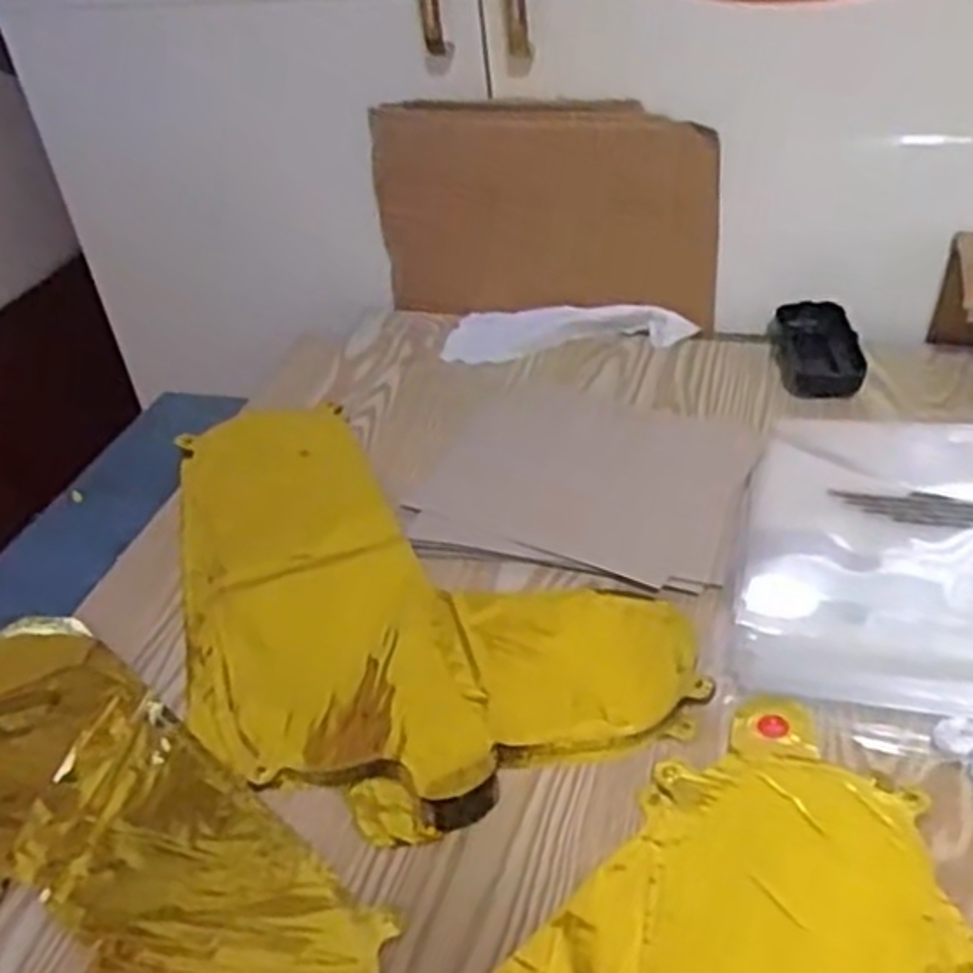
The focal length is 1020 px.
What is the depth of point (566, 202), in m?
0.812
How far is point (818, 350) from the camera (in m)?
0.752
